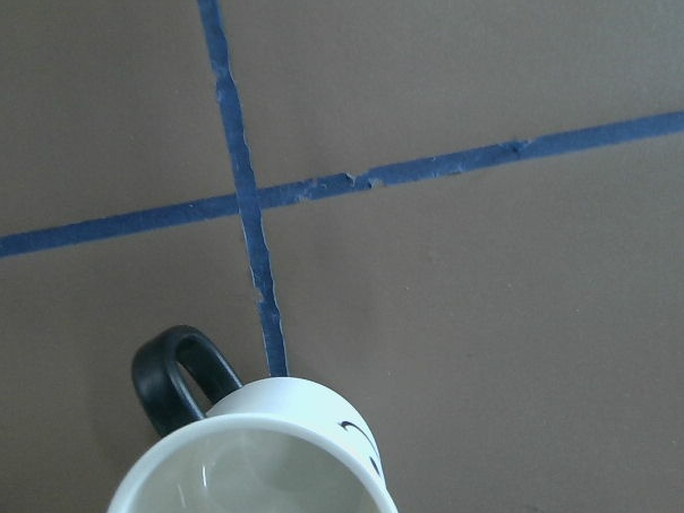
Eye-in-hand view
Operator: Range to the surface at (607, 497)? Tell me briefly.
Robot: Roughly 24.5 cm.
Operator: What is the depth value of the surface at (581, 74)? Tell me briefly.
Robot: Looks like 24.9 cm.
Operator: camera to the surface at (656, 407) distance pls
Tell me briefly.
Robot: The surface at (656, 407) sits about 24.6 cm away.
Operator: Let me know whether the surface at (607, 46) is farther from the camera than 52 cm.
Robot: Nope
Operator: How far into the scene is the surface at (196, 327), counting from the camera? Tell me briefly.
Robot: 24.7 cm, roughly.
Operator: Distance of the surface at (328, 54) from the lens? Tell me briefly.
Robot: Looks like 25.0 cm.
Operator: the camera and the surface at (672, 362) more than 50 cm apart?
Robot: Nope
